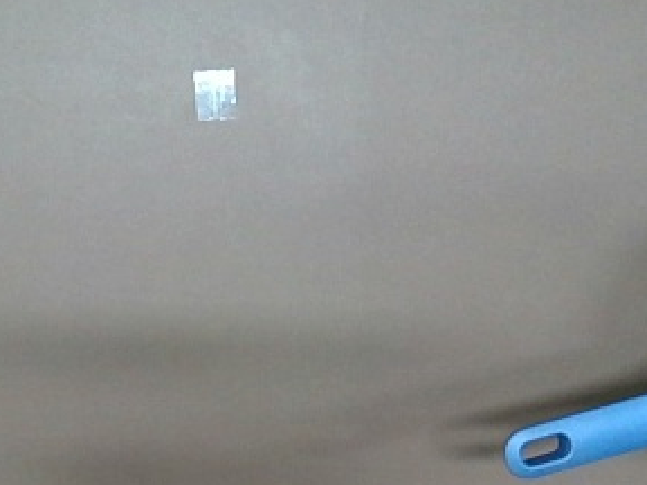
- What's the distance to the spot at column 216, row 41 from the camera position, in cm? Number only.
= 53.6
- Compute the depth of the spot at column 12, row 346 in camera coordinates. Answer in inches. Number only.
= 21.0
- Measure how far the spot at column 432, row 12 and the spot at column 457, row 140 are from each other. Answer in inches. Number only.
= 3.1
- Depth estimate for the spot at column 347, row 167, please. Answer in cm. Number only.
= 55.3
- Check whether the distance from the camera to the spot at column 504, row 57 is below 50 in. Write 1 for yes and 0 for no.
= 1
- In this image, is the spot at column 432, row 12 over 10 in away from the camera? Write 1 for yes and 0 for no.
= 1
